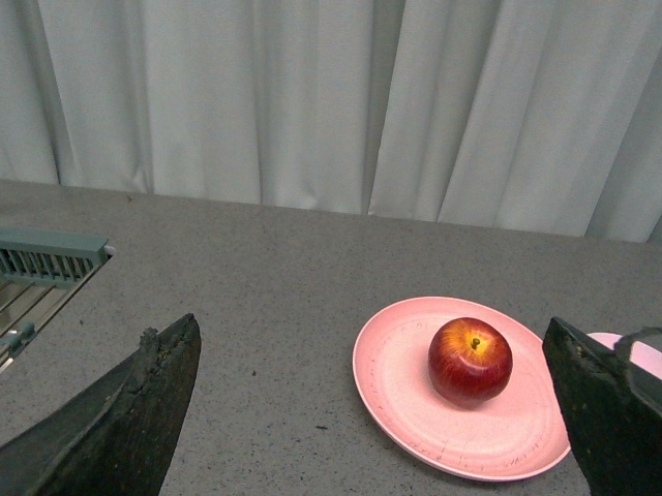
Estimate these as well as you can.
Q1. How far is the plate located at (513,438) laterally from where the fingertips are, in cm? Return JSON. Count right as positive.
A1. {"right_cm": 16.2}

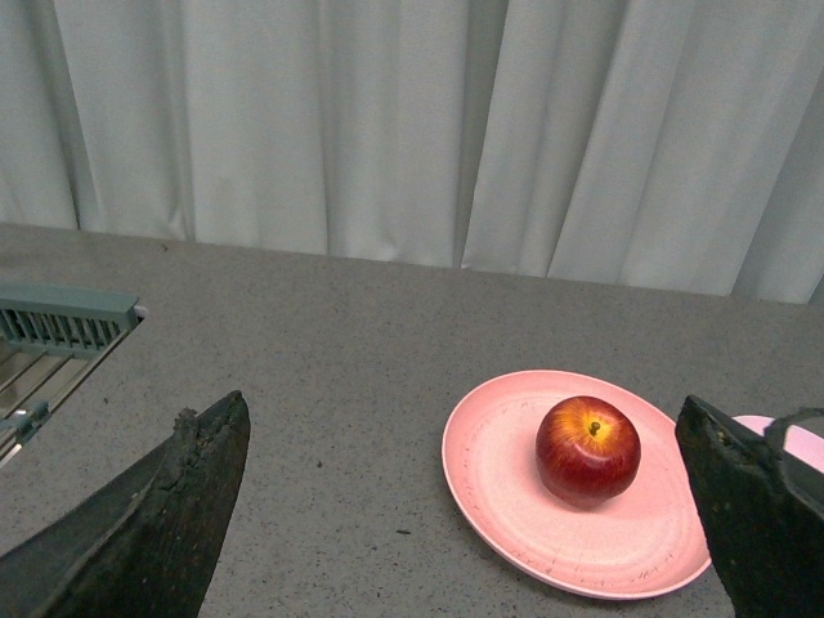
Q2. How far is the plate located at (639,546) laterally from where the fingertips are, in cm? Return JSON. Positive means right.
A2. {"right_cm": 16.2}

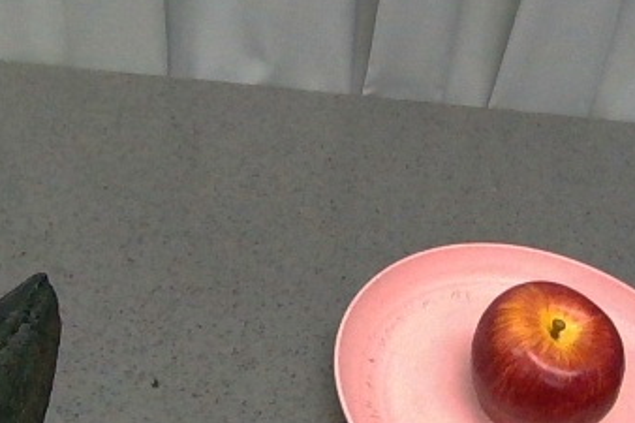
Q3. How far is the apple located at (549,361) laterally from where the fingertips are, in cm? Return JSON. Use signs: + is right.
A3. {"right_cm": 12.0}

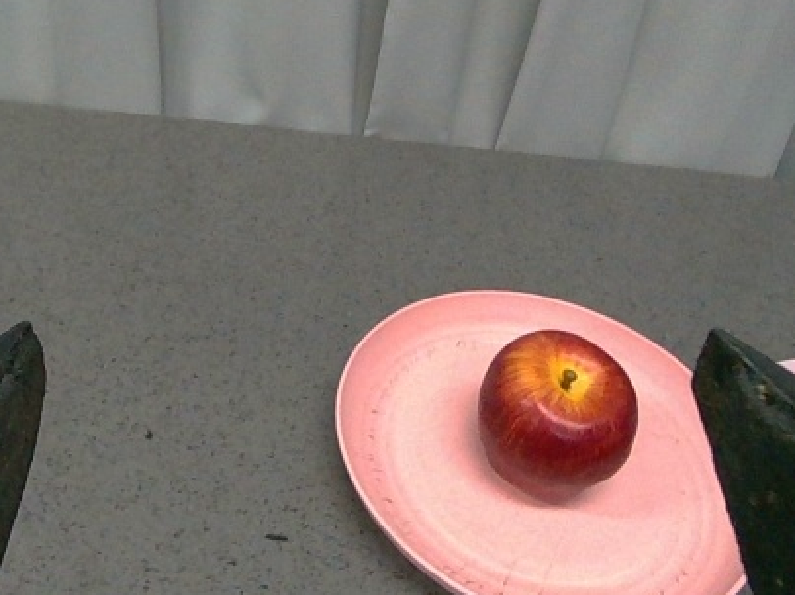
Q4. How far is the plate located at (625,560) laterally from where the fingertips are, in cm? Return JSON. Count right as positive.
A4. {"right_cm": 15.6}

